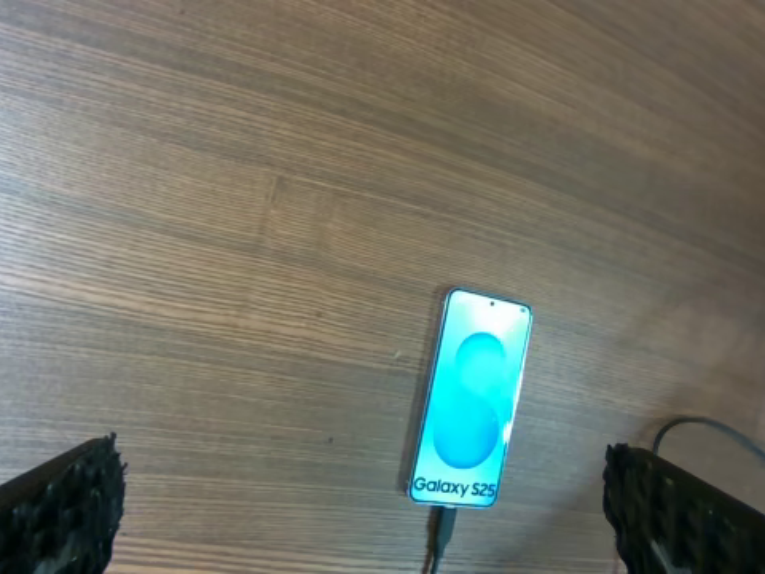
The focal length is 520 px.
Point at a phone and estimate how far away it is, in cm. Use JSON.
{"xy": [488, 321], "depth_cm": 36.0}
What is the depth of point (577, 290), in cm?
39.9
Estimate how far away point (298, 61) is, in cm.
32.1
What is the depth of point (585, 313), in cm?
40.2
